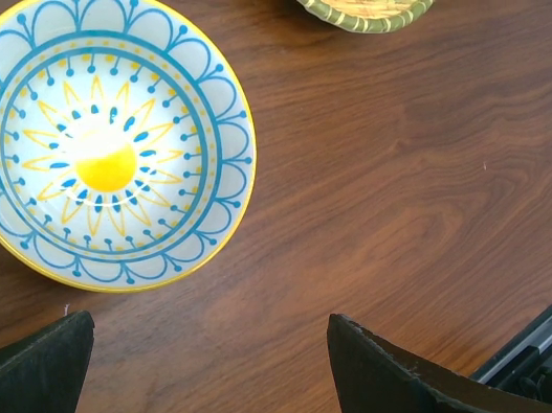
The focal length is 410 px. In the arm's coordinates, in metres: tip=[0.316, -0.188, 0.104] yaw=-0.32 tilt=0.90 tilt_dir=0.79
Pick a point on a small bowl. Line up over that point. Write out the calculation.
Small bowl: at (103, 136)
Going straight down, the gripper lands at: (134, 288)
Offset right in the image ≈ -0.020 m
Offset up in the image ≈ 0.079 m
Image right, in the arm's axes = (cos(yaw), sin(yaw)) = (cos(-0.32), sin(-0.32)) = (0.949, -0.315)
Image up, in the arm's axes = (-sin(yaw), cos(yaw)) = (0.315, 0.949)
Move = offset right × image right + offset up × image up = -0.020 × (0.949, -0.315) + 0.079 × (0.315, 0.949) = (0.006, 0.081) m
Goal = tip + move = (0.316, -0.188) + (0.006, 0.081) = (0.322, -0.107) m
Length of the move = √(0.006² + 0.081²) = 0.081 m
Already lined up (within 0.02 m)? 0.081 ≥ 0.02, so no
